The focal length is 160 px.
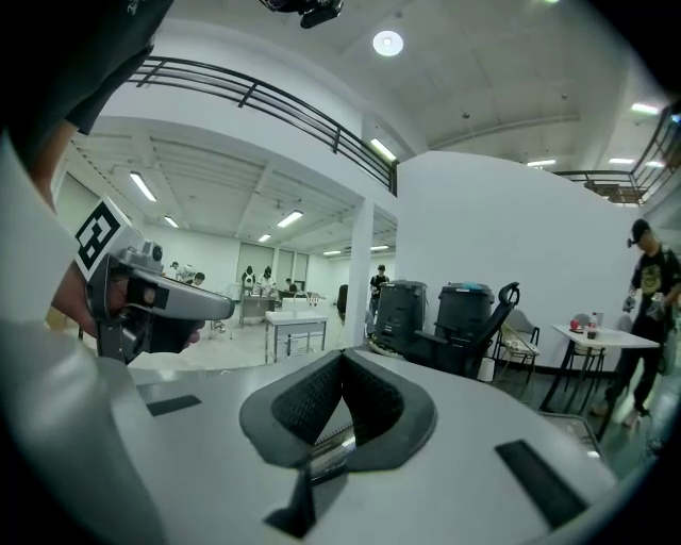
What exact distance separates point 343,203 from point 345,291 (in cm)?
173.9

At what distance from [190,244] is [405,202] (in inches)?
248.36

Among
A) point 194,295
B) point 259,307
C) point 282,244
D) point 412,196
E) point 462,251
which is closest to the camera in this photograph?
point 194,295

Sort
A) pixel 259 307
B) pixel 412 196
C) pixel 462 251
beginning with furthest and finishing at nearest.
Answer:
pixel 259 307 → pixel 412 196 → pixel 462 251

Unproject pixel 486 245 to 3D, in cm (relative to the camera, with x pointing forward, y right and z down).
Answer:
(176.6, 200.6, -37.6)

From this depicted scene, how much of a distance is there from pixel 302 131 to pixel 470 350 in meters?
3.130

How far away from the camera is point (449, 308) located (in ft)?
4.990

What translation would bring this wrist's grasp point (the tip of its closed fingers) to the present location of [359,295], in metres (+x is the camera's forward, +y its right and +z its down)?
(2.222, 0.270, 0.279)

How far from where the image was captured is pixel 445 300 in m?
1.585

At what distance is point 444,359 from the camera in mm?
1011

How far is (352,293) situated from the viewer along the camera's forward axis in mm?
2372

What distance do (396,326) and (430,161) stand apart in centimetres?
299.0

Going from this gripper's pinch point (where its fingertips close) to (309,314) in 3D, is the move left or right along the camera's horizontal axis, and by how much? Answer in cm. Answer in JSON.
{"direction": "left", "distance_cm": 41.9}

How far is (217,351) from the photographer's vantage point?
1.943m

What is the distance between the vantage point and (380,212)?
278.5 cm

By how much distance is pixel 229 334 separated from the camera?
266.5 cm

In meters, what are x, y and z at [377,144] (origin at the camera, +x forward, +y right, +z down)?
(4.384, 1.175, -4.180)

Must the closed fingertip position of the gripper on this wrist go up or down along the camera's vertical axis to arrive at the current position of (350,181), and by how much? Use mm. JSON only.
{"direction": "up", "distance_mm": 1391}

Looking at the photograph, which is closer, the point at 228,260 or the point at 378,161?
the point at 378,161

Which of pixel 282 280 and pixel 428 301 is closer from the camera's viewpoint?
pixel 428 301

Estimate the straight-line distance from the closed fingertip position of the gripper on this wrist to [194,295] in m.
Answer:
0.130

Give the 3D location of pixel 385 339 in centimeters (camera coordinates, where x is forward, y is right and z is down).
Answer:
(202.6, 59.5, 88.6)

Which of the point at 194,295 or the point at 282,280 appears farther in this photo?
the point at 282,280

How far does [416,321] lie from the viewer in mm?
1907

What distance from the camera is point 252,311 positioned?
3451 mm

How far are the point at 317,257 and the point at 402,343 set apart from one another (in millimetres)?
3803

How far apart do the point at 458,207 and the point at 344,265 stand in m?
3.922
